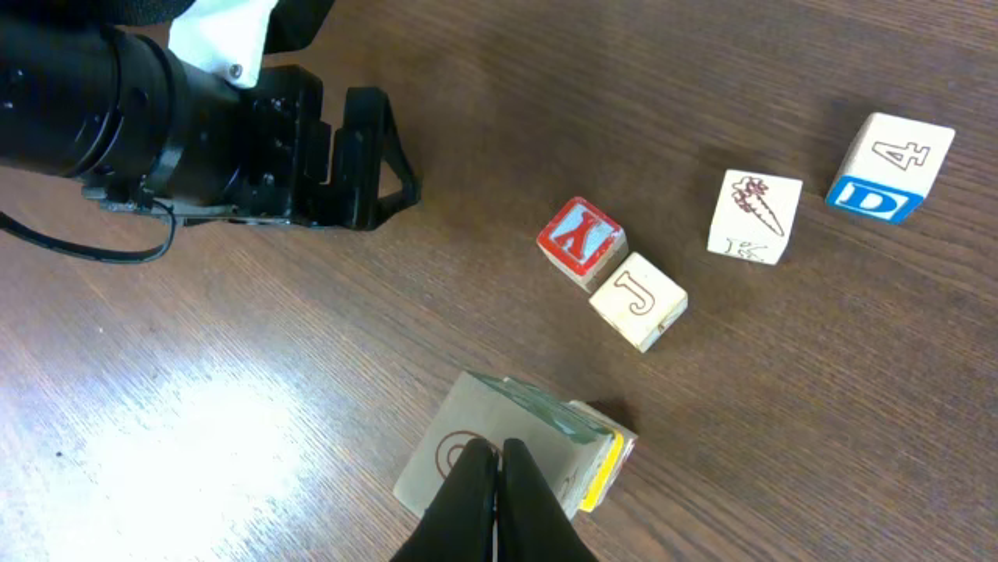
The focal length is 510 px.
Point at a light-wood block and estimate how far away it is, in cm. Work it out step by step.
Location: (640, 298)
Opposite edges: (613, 275), (668, 326)
Size in pixels = sqrt((668 - 613)**2 + (326 - 275)**2) = 75 px
Real size ~ 3.2 cm
Distance from the camera = focal length * real size / size in pixels = 510 * 3.2 / 75 = 21.8 cm
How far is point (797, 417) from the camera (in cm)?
21.4
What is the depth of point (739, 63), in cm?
26.5
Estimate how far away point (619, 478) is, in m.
0.231
